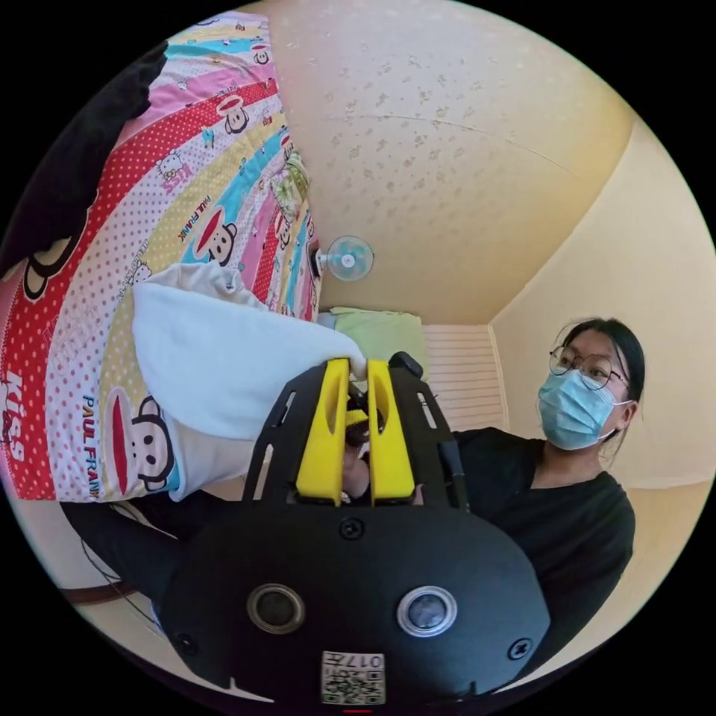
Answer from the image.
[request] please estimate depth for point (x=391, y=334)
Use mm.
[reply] 2398
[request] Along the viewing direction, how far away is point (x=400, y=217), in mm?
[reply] 1256
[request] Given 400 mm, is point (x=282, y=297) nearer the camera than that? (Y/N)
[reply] N.
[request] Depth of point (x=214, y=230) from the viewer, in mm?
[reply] 418
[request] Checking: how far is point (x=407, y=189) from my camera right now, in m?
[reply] 1.028
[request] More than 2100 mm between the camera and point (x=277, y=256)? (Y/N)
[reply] N.
